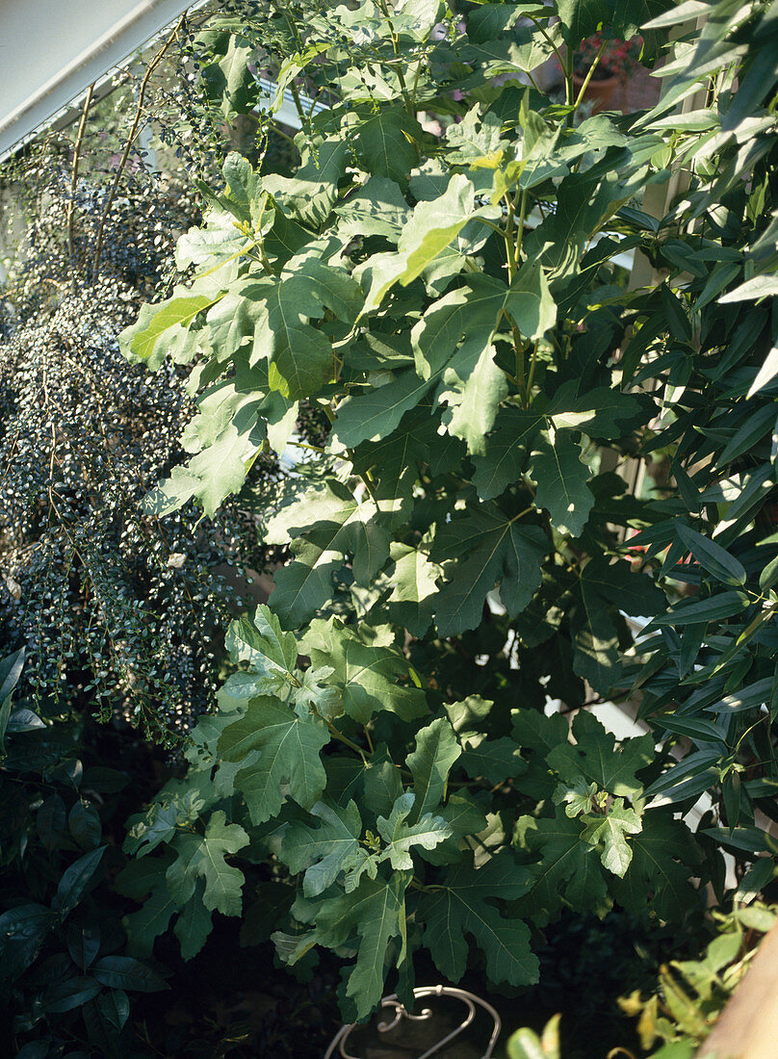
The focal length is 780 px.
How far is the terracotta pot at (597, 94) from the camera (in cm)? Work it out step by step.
Endpoints: (572, 81), (621, 81)
True size ~ 23.3 cm
Size in the image = 621 - 572 = 49 px
Distance from the camera = focal length * true size / size in the image = 780 * 23.3 / 49 = 370.9 cm
